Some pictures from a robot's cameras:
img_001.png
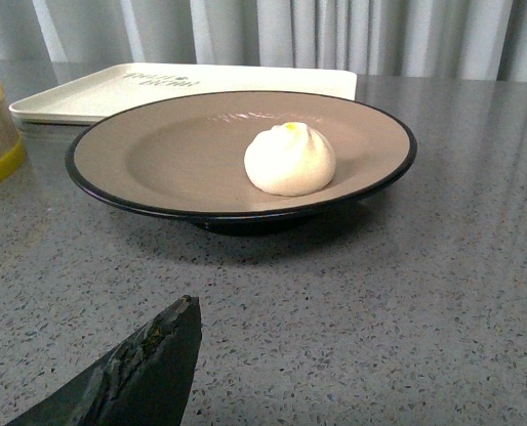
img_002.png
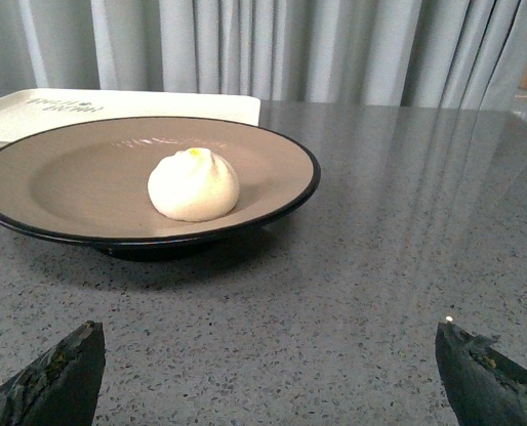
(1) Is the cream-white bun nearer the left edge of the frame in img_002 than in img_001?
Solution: yes
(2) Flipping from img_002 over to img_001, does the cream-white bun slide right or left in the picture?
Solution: right
